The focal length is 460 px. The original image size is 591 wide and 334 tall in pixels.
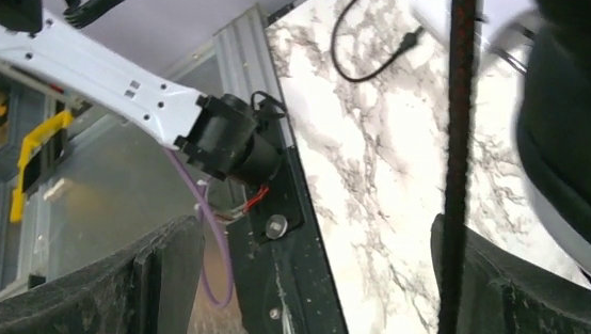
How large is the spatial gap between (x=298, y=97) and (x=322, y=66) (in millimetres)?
53

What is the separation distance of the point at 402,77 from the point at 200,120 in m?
0.240

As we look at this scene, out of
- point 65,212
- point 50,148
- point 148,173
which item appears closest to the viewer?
point 148,173

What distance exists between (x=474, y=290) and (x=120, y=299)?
76 millimetres

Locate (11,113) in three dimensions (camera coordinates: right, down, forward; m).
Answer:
(-1.493, -0.282, 2.542)

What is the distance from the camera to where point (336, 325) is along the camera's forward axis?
18.91 inches

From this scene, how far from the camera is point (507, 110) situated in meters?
0.454

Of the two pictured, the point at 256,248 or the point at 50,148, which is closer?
the point at 256,248

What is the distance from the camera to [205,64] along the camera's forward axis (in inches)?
30.37

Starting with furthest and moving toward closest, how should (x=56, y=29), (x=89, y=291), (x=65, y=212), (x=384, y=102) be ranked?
1. (x=65, y=212)
2. (x=384, y=102)
3. (x=56, y=29)
4. (x=89, y=291)

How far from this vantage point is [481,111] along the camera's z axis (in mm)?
472

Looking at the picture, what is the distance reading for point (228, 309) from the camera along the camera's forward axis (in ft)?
1.853

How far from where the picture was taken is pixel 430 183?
1.565 ft

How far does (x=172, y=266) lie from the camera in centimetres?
12.5

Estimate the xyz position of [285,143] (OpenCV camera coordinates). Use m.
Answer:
(-0.012, -0.031, 0.609)

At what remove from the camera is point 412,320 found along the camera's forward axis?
0.438 m

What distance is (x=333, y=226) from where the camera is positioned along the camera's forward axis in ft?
1.726

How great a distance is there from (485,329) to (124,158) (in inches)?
30.68

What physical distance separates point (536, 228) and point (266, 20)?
0.525m

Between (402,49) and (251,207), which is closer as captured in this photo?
(402,49)

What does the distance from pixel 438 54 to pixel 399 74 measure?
0.166 feet

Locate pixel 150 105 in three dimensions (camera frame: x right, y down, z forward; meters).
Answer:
(-0.142, -0.061, 0.470)
